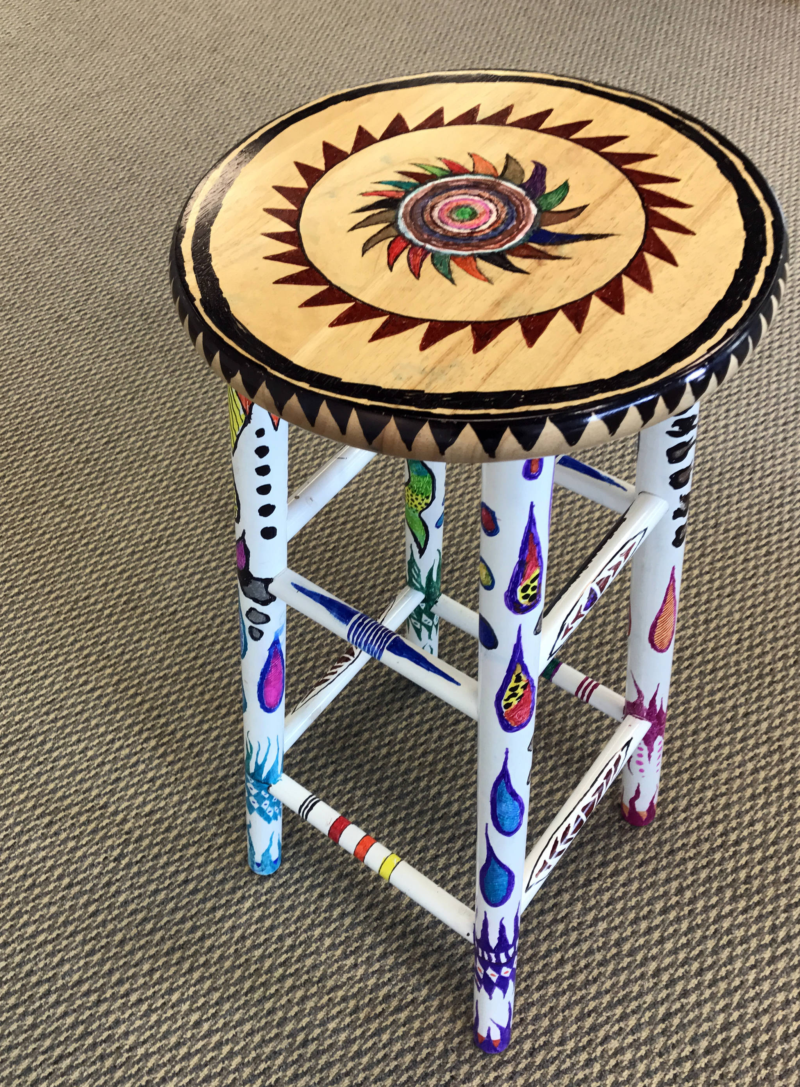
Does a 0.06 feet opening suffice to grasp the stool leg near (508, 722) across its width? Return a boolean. false
